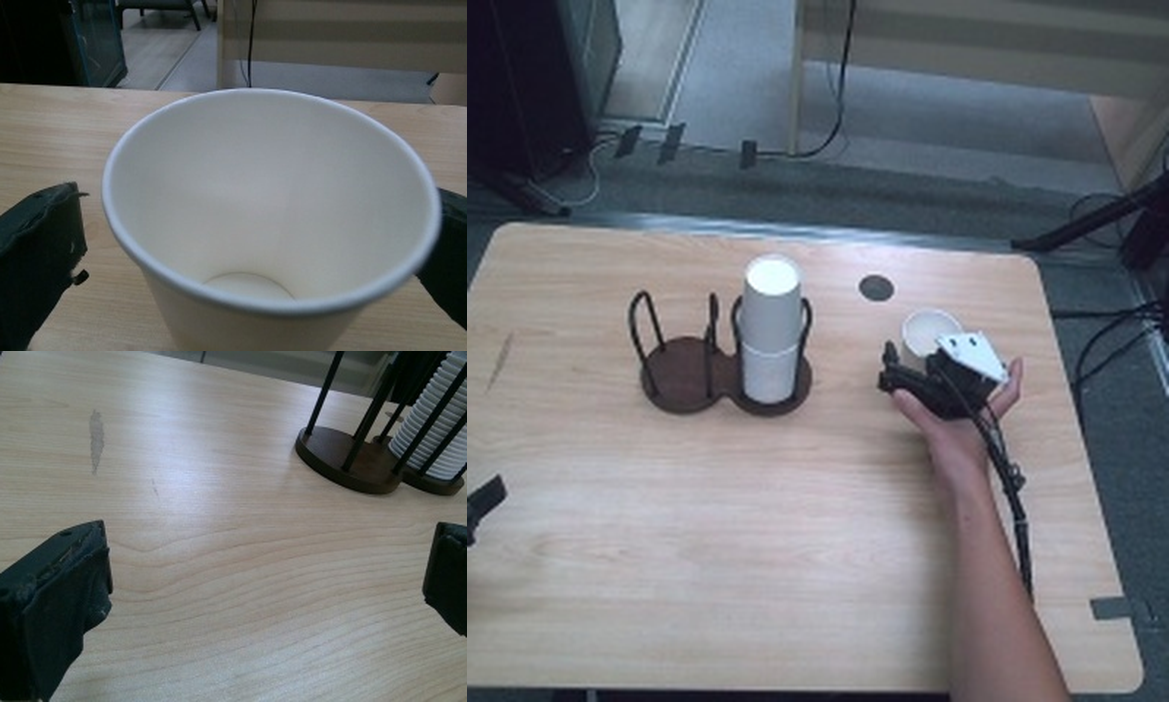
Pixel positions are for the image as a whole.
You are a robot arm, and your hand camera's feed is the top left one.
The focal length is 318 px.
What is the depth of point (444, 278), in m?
0.07
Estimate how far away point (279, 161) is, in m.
0.11
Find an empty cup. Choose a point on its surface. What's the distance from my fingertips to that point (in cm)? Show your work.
Where the fingertips would meet: pixel (237, 193), depth ≈ 11.2 cm
Empty cup: pixel (269, 220), depth ≈ 12.7 cm
Ahead = object depth - fingertip depth = 12.7 - 11.2 = 1.5 cm
Right of the fingertips ≈ 1.4 cm
Down from the fingertips ≈ 1.1 cm
Distance = √(ahead² + right² + down²) = √(1.5² + 1.4² + 1.1²) = 2.3 cm
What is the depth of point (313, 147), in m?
0.10
